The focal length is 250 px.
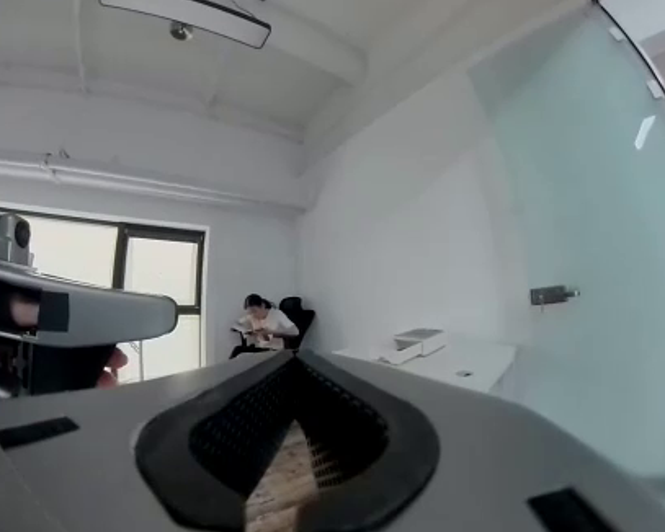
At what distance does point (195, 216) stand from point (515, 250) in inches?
104.55

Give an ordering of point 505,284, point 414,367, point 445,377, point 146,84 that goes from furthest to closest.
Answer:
1. point 146,84
2. point 505,284
3. point 414,367
4. point 445,377

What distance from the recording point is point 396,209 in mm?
1767

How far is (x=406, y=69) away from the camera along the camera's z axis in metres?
1.73

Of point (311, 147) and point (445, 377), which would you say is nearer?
point (445, 377)

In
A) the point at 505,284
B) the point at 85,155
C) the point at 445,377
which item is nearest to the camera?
the point at 445,377

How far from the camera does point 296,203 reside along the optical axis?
2524 mm

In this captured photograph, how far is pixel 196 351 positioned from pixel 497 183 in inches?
113.34

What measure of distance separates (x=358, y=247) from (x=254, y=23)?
6.118ft

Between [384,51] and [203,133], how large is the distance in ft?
6.88

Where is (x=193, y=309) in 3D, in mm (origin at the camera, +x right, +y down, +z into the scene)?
(-1419, 484, 2315)

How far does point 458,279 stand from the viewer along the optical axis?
141.5 cm

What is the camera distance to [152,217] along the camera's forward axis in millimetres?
2039

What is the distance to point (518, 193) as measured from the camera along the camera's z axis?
111.4 cm

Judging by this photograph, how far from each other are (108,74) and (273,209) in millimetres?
2491

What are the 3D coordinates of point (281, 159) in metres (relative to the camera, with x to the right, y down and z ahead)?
(-0.606, -1.313, 2.794)

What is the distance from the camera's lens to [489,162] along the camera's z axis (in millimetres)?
1227

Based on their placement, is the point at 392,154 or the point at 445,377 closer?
the point at 445,377

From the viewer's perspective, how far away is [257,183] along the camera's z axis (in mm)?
2558

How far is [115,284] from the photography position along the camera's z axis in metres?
1.89

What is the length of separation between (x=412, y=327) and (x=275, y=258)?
166.8cm

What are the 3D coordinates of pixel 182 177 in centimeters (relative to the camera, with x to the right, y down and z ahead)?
(-128.8, -75.0, 178.5)

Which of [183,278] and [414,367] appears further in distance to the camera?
[183,278]
